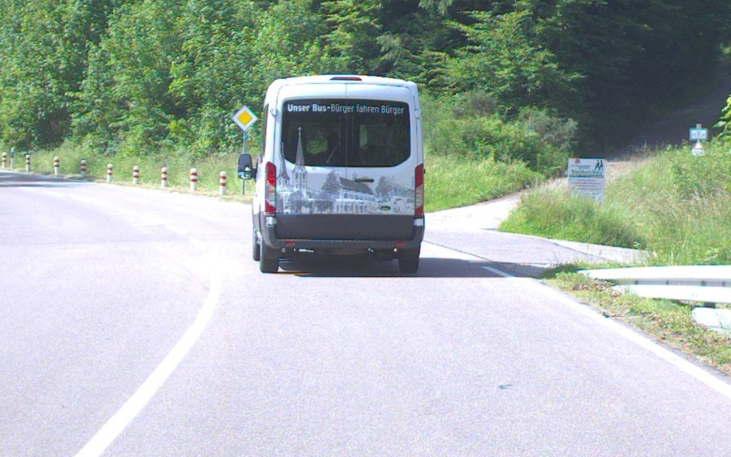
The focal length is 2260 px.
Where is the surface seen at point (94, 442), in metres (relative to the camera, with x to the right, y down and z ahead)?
(-1.42, 1.11, 11.96)

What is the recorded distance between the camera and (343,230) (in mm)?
26832

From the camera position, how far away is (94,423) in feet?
41.8

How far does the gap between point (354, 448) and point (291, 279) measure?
1480cm

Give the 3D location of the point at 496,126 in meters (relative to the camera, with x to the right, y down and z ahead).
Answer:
(4.51, -3.48, 77.76)

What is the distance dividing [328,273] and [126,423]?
49.3ft

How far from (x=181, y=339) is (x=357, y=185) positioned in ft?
29.2

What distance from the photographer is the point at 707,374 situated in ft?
50.5

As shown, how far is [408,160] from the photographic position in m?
26.9

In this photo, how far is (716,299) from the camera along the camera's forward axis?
1979 cm

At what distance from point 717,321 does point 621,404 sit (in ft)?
19.9

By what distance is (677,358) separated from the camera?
54.5 feet

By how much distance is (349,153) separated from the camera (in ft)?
88.2

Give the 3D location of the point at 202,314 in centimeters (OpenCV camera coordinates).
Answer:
(-149, 77, 2069)

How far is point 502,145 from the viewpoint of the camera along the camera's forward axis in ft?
253

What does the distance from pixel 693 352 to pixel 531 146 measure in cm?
6085

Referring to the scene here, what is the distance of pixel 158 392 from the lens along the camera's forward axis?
14.2m
